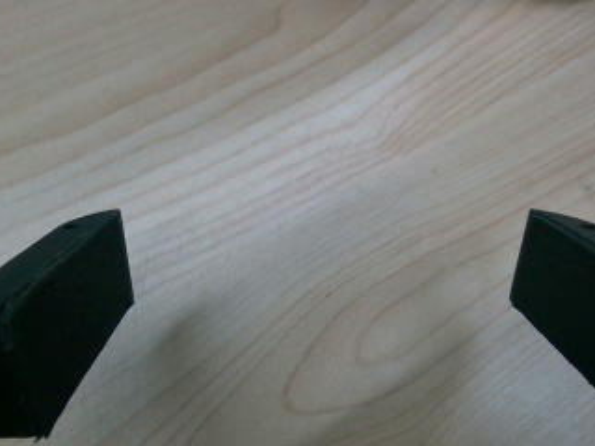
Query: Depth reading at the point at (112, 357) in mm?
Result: 122 mm
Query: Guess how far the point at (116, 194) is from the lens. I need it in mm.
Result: 147 mm
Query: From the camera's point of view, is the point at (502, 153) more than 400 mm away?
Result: no
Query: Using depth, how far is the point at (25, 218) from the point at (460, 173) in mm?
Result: 162 mm
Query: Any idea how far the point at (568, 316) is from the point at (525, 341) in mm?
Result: 55 mm
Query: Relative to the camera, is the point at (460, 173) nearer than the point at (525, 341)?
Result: no
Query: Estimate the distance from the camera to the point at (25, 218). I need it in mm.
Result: 143 mm
